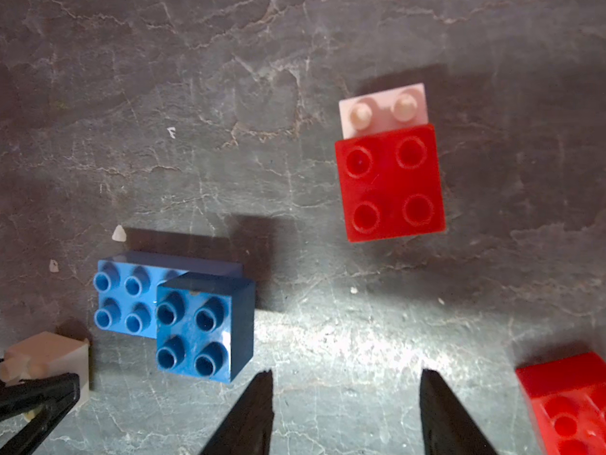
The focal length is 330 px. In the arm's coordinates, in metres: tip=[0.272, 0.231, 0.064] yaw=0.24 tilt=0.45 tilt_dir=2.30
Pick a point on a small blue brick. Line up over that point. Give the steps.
Small blue brick: at (204, 315)
Going straight down, the gripper lands at: (370, 319)
Error right in the picture ~ -0.057 m
Error up in the picture ~ 0.012 m
Picture right, in the arm's axes = (cos(yaw), sin(yaw)) = (cos(0.24), sin(0.24)) = (0.971, 0.238)
Picture up, in the arm's axes = (-sin(yaw), cos(yaw)) = (-0.238, 0.971)
Move = error right * picture right + error up * picture up = -0.057 * (0.971, 0.238) + 0.012 * (-0.238, 0.971) = (-0.058, -0.002) m
Goal = tip + move = (0.272, 0.231) + (-0.058, -0.002) = (0.214, 0.229) m
Length of the move = sqrt((-0.058)**2 + (-0.002)**2) = 0.058 m
Lined up to begin with (within 0.02 m)? 0.058 >= 0.02, so no
